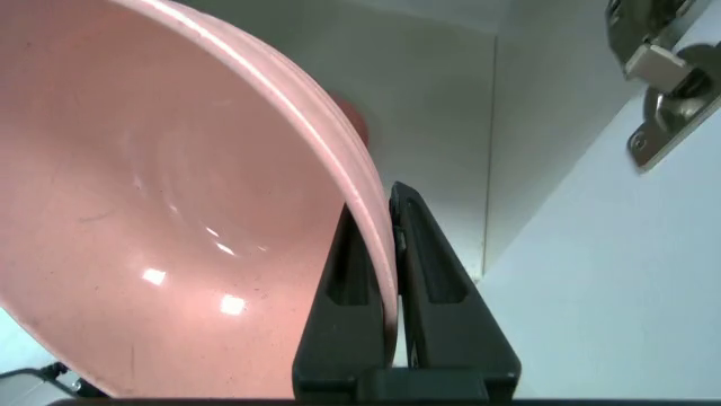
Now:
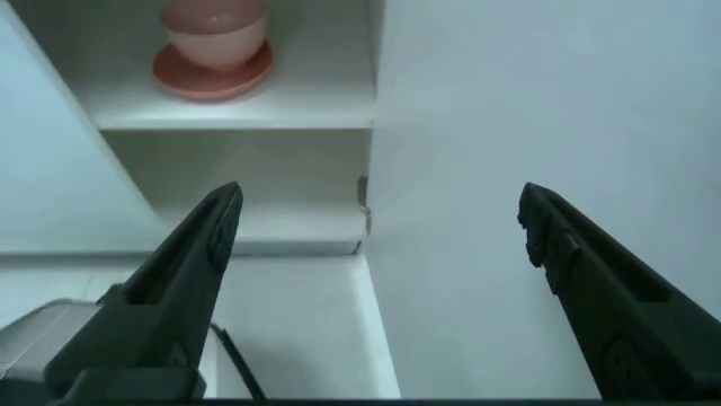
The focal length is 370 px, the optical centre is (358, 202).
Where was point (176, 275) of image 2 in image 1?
on the gripper
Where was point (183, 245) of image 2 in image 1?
on the gripper
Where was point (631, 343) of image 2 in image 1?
on the gripper
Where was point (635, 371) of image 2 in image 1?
on the gripper
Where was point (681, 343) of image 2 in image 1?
on the gripper
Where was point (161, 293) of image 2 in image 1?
on the gripper
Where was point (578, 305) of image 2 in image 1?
on the gripper
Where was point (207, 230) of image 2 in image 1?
on the gripper
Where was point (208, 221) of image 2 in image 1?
on the gripper
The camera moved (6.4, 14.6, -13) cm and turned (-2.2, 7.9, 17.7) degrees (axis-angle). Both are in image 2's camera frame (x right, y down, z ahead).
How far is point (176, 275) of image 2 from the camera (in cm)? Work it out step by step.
Same point in image 1: it moves with the camera, so can't triangulate
Depth by eye: about 8.1 cm
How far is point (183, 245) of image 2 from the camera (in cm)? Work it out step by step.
Same point in image 1: it moves with the camera, so can't triangulate
Depth by eye: about 8.9 cm
